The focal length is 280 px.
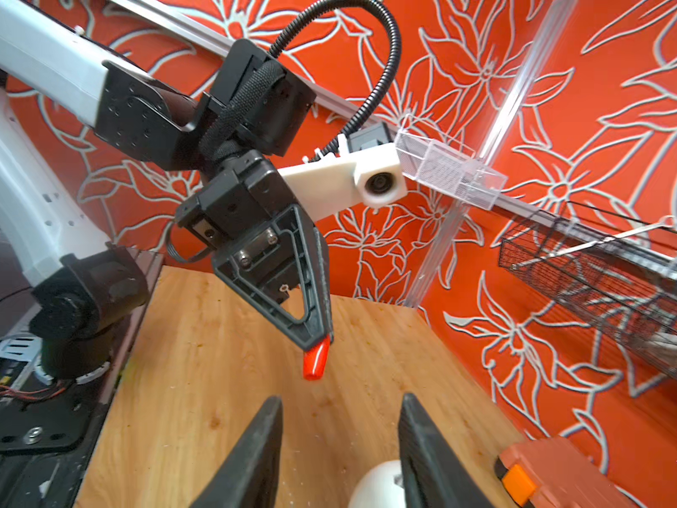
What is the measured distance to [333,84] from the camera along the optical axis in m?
0.609

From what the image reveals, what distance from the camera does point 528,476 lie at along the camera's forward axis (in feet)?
1.421

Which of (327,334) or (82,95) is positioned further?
(82,95)

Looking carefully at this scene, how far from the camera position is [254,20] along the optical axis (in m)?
0.518

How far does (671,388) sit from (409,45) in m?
0.762

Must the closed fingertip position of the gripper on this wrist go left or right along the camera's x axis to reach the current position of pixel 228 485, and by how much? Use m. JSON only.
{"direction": "left", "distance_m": 0.025}

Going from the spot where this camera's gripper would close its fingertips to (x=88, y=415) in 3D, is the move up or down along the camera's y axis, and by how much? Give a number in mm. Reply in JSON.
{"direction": "down", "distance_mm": 116}

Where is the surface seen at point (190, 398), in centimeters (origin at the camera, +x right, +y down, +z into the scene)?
(-19.6, 17.8, 38.2)

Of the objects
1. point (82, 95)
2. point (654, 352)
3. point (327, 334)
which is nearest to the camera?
point (327, 334)

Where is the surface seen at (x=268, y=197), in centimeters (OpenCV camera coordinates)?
(-4.6, -3.4, 18.7)

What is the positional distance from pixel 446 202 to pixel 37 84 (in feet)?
2.790

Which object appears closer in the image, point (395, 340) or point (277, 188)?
point (277, 188)

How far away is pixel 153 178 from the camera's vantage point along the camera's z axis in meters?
0.574

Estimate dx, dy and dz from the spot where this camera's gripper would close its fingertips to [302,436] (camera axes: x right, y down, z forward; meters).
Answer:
(-0.051, 0.186, 0.303)

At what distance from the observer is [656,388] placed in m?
0.471

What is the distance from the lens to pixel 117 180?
0.555 meters

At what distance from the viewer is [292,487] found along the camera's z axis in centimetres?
33.9

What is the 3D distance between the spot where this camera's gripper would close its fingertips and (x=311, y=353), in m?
0.066

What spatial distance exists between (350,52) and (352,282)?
54.7cm

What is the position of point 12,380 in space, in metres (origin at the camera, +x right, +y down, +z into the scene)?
(-0.358, 0.130, 0.319)

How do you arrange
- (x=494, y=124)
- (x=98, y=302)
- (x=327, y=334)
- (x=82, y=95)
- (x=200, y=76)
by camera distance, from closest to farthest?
(x=327, y=334) < (x=82, y=95) < (x=98, y=302) < (x=200, y=76) < (x=494, y=124)

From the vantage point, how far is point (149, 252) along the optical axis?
2.039 feet

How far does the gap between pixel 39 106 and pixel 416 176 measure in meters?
0.679

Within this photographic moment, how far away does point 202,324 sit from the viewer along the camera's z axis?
50.6 cm

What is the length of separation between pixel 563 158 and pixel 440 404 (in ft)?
1.902

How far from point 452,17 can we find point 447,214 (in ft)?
1.521

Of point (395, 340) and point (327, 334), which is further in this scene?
point (395, 340)
